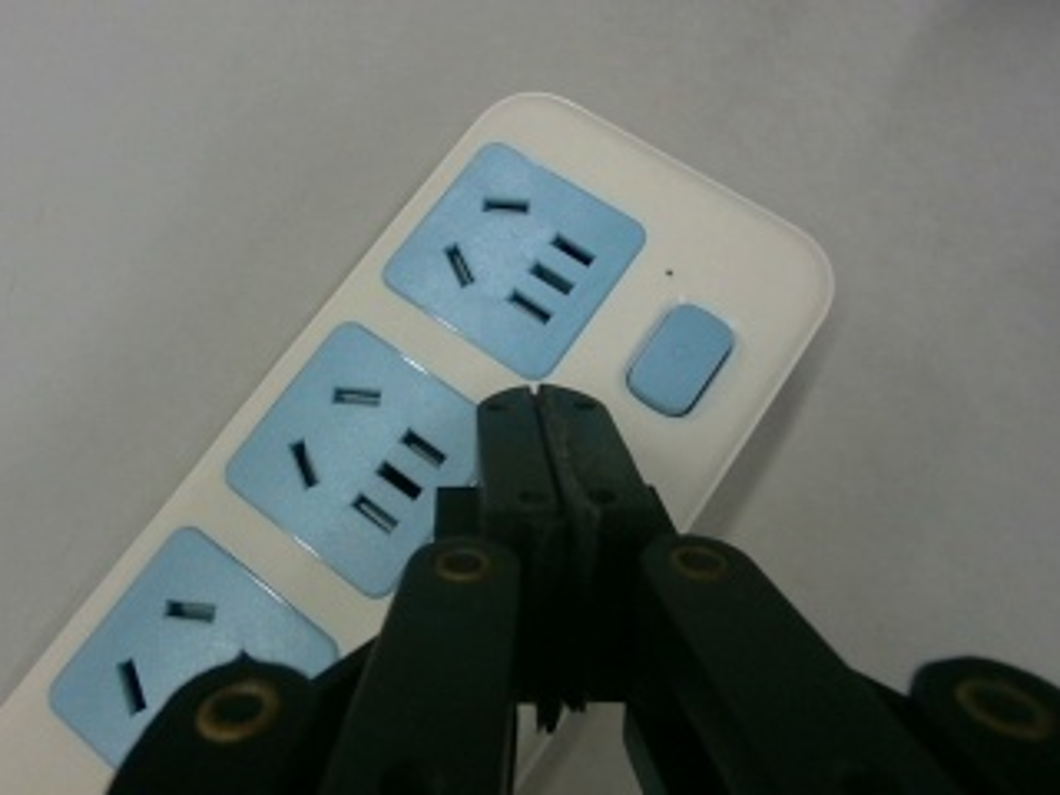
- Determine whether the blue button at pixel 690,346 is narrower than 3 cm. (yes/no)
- Yes
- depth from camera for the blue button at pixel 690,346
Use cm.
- 11.6 cm
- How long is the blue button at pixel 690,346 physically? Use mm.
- 18 mm
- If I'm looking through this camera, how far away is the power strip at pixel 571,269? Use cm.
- 12.2 cm
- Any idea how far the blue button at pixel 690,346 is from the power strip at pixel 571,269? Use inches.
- 0.9 in
